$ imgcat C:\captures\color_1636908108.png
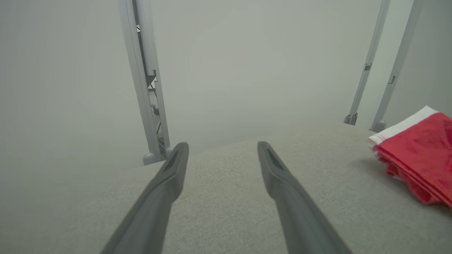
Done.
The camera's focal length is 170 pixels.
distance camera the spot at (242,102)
66.8 centimetres
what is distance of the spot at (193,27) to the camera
49.8 centimetres
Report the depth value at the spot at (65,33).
38.0 centimetres
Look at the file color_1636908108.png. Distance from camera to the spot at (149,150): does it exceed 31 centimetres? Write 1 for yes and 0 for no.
1
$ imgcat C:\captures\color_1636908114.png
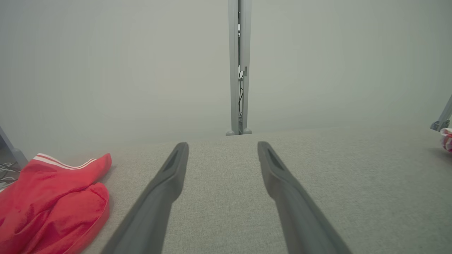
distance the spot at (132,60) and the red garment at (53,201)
52.6 centimetres
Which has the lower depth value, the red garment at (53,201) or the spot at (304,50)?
the red garment at (53,201)
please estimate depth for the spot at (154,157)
38.3 centimetres
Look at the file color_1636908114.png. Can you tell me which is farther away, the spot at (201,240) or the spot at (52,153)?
the spot at (52,153)
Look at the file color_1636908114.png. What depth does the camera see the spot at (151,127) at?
72.7 centimetres
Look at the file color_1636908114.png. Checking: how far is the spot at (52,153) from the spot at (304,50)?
113.8 centimetres
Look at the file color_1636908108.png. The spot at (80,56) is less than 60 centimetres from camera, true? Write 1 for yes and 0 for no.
1
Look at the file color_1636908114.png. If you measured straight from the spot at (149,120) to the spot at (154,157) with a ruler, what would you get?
37.9 centimetres
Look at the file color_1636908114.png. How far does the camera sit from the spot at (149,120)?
71.1 centimetres
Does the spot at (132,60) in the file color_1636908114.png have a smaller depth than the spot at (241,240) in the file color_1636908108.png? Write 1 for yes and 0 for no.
0
